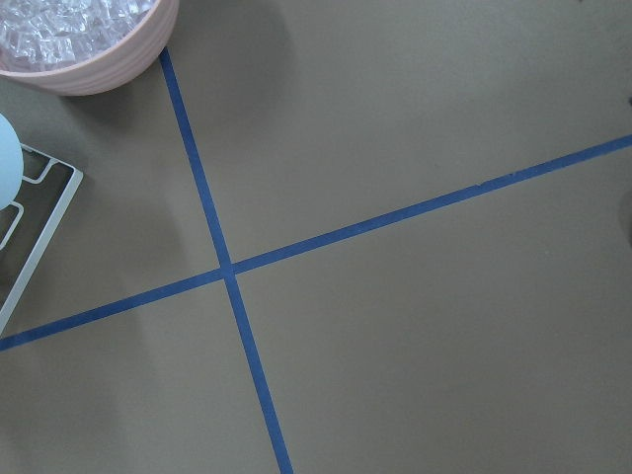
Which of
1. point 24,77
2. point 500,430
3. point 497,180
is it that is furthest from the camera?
point 497,180

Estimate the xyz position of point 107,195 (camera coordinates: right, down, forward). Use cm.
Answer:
(-19.1, -4.1, 42.0)

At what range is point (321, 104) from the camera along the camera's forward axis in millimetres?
423

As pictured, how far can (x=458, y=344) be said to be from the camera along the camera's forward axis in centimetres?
39.2

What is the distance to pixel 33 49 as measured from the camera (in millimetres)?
388

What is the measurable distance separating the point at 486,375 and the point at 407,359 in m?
0.067

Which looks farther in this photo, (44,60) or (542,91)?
(542,91)

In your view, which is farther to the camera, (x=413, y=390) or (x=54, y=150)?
(x=54, y=150)

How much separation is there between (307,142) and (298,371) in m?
0.203

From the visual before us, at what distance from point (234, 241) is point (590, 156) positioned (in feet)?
1.072

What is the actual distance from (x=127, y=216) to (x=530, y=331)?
1.209ft

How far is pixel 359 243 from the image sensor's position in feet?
1.333

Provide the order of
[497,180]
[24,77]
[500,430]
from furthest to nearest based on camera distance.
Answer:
[497,180] → [500,430] → [24,77]

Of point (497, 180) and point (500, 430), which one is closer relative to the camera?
point (500, 430)

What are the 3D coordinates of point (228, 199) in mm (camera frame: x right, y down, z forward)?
(-79, -36, 412)

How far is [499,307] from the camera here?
395 mm

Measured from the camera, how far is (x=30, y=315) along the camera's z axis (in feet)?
1.330

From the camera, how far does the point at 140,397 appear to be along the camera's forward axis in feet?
1.297

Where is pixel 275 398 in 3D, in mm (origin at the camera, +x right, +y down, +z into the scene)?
(-35, 135, 391)

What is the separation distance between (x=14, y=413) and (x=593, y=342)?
1.638 feet

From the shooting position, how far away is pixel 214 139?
1.379ft

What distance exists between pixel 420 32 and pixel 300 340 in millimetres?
306

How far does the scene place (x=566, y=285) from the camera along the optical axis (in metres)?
0.395
